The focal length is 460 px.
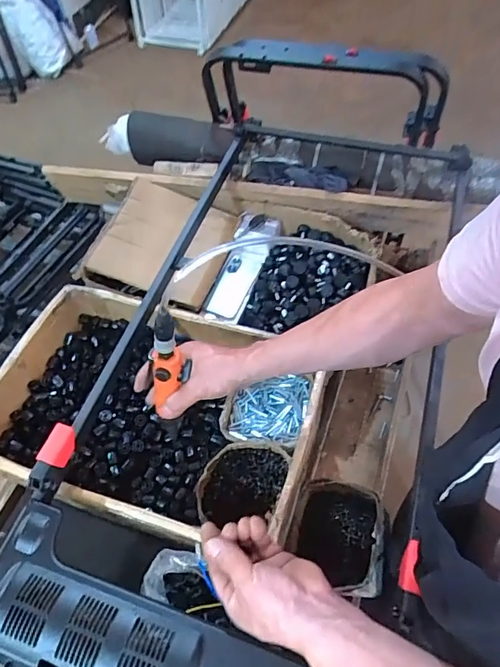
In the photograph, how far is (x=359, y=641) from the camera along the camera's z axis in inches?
16.00

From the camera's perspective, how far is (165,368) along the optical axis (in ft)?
1.90

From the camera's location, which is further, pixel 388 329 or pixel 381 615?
pixel 381 615

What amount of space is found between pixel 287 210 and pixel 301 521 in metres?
0.63

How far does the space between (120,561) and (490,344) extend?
695 millimetres

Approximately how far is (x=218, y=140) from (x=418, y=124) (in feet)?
1.48

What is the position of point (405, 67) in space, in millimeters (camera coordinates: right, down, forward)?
(302, -517, 897)

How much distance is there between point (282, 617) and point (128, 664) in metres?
0.19

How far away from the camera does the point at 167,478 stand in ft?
2.61

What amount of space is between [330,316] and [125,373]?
44.2cm

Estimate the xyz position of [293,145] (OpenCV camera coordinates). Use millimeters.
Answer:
(95, -411, 1004)

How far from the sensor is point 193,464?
0.80m

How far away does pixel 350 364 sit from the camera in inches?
22.95

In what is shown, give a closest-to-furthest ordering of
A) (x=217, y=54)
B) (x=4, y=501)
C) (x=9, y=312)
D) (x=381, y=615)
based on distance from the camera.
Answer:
(x=381, y=615) < (x=4, y=501) < (x=217, y=54) < (x=9, y=312)

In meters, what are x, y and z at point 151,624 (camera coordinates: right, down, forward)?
(-0.109, 0.323, 0.511)

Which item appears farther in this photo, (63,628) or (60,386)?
(60,386)

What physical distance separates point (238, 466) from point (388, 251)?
655 millimetres

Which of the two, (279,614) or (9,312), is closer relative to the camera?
(279,614)

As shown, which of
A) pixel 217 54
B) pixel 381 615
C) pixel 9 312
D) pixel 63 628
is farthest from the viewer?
pixel 9 312

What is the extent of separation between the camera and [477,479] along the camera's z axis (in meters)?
0.34

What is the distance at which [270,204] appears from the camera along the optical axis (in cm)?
100.8

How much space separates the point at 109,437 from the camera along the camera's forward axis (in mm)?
811

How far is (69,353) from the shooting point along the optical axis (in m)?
0.90
